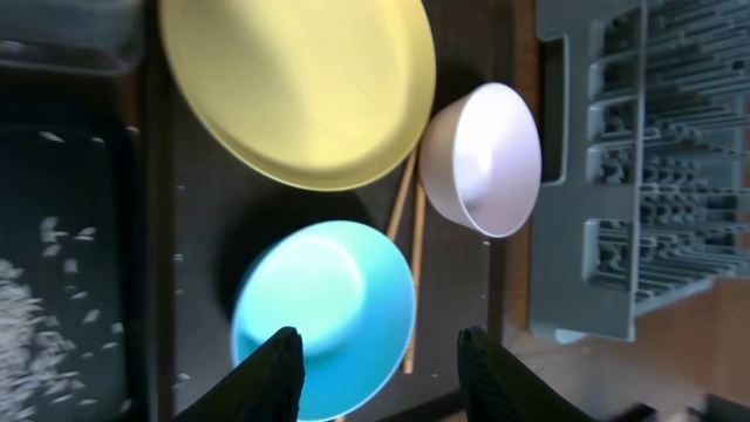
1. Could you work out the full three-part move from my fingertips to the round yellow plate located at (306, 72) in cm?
left by 4.8 centimetres, then up by 4.4 centimetres, then forward by 19.9 centimetres
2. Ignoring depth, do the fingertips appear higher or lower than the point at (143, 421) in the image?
higher
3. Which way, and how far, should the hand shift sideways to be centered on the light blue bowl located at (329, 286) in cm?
left by 3.3 centimetres
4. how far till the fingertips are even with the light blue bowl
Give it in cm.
14.5 centimetres
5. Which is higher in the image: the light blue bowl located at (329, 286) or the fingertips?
the light blue bowl located at (329, 286)
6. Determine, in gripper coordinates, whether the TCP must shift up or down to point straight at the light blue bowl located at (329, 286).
down
